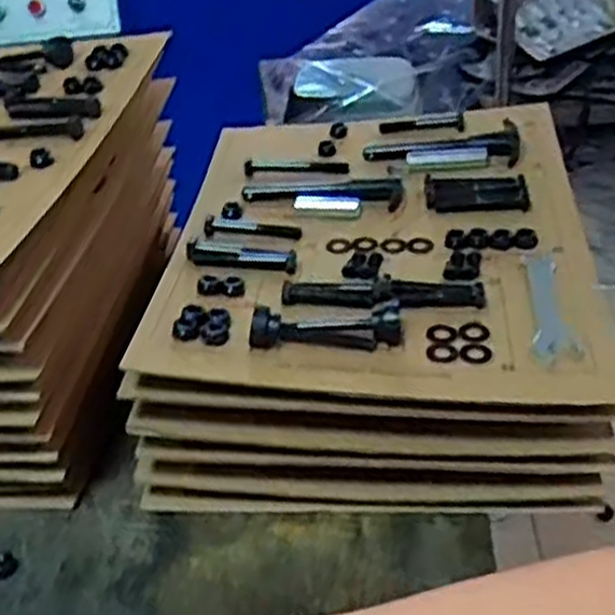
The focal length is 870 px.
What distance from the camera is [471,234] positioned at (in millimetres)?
641

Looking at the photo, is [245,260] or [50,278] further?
[245,260]

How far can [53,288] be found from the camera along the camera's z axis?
1.814ft

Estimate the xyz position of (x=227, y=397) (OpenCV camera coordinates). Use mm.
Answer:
(-49, 55, 531)

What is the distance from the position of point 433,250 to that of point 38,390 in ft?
0.969

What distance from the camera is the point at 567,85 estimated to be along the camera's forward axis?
2.683 m

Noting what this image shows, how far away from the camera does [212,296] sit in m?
0.585

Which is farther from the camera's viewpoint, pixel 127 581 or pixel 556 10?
pixel 556 10

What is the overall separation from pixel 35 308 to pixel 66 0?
1068 millimetres

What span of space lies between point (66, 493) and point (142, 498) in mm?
54

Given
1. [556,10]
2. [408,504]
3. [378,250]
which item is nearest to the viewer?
[408,504]

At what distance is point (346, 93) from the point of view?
6.064 feet

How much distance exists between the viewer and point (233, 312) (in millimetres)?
571

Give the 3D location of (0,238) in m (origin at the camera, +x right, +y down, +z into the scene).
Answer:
(-0.186, -0.042, 0.516)

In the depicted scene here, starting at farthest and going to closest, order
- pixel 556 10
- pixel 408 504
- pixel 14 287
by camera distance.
pixel 556 10 > pixel 408 504 > pixel 14 287

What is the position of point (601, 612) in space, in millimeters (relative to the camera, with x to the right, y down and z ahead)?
(101, 105, 309)

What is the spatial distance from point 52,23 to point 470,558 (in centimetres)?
123.2

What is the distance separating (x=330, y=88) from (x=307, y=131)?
45.27 inches

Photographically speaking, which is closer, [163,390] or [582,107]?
[163,390]

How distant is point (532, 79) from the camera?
262.6 cm

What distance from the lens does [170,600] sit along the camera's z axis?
523 millimetres

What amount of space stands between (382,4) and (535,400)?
224.0cm

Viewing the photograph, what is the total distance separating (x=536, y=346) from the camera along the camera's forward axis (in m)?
0.543
